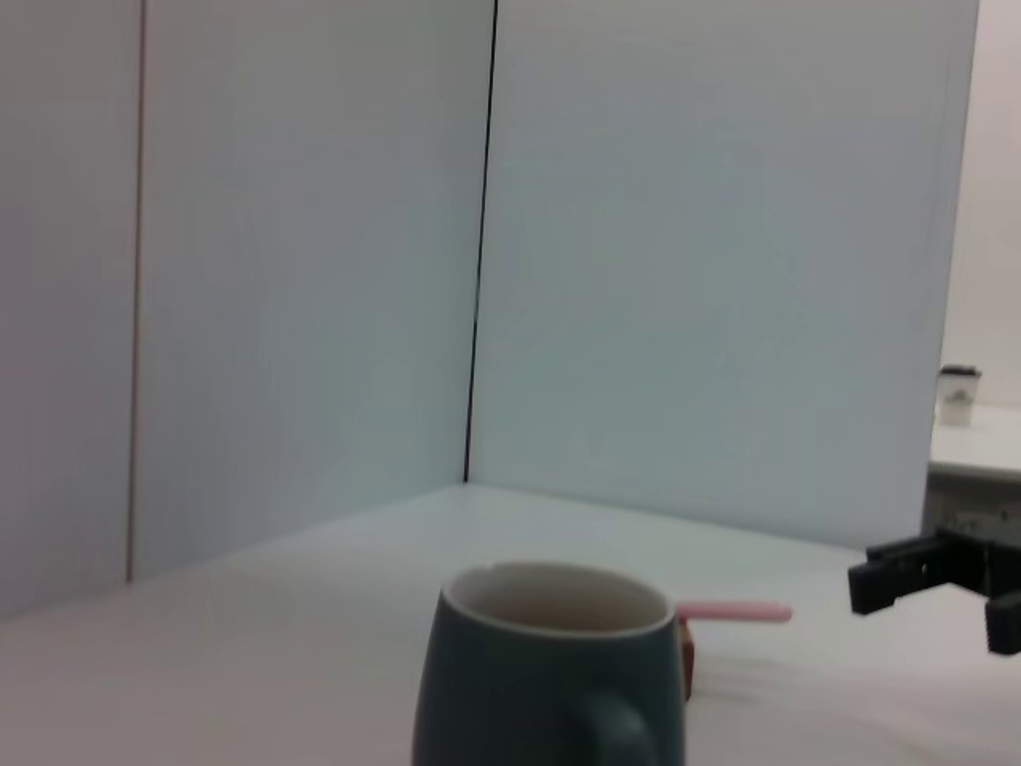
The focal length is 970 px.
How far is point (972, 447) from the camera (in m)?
1.591
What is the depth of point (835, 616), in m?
0.616
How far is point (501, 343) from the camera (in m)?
0.920
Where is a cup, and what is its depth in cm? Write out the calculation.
Position in the image: (554, 663)
Edges: (426, 664), (678, 664)
Size in pixels = 678 - 426 = 252 px
Physical size: about 8.1 cm
Depth = focal length * physical size / size in pixels = 970 * 8.1 / 252 = 31.2 cm
